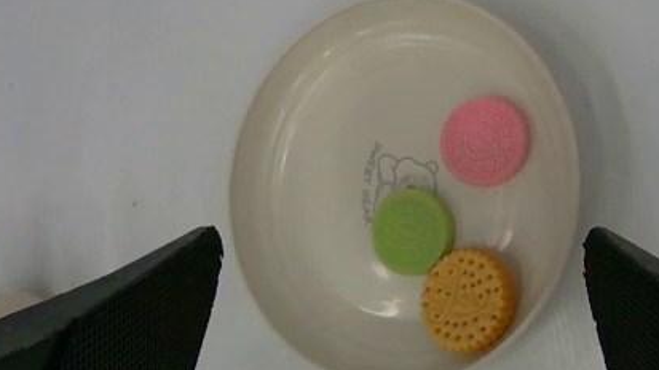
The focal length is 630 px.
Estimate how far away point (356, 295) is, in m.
0.330
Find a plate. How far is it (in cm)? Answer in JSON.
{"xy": [343, 122], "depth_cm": 34.6}
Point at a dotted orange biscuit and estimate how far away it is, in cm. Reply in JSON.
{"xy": [468, 302], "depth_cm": 28.5}
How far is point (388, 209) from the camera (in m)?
0.319
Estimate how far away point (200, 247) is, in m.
0.134
